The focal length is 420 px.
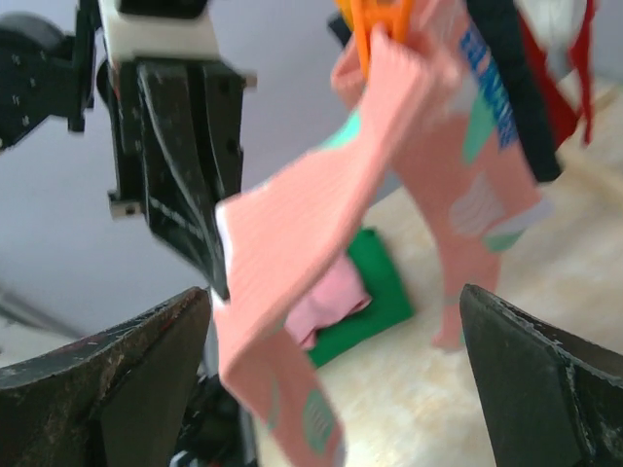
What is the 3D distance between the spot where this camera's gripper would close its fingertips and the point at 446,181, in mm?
93

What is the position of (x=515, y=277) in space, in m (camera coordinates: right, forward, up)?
(0.247, 0.489, -0.054)

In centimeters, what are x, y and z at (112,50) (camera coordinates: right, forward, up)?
(-9.9, 21.9, 9.2)

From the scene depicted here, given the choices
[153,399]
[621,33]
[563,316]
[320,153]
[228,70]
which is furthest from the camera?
[621,33]

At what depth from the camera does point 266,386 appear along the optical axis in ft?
0.81

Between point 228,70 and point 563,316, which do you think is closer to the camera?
point 228,70

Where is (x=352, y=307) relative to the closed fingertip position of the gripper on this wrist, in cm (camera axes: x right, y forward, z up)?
(4.6, 39.1, -7.4)

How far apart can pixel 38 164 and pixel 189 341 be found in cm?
62.0

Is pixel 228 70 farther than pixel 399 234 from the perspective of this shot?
No

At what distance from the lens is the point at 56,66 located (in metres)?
0.27

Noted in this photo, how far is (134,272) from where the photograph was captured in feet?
2.50

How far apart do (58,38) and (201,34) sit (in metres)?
0.12

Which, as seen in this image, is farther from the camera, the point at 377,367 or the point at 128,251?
the point at 128,251

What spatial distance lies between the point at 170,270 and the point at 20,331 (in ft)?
1.17

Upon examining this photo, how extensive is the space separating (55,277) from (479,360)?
0.77 metres

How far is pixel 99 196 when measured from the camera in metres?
0.67

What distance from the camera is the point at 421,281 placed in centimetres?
56.0

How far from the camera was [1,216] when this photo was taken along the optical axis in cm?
65.4

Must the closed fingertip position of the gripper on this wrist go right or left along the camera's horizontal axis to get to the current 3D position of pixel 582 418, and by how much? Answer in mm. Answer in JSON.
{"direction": "right", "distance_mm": 40}

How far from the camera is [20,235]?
677 mm

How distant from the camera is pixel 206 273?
0.24 m

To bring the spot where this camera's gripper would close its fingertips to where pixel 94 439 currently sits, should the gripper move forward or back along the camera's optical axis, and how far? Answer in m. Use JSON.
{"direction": "back", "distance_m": 0.066}

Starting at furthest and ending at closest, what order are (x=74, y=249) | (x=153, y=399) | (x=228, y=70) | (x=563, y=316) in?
(x=74, y=249) > (x=563, y=316) > (x=228, y=70) > (x=153, y=399)

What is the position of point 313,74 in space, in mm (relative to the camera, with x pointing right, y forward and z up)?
(5, 634, 239)

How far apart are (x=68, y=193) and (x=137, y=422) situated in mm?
654

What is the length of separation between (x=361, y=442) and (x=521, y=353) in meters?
0.42

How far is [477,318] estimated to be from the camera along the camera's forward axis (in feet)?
0.42
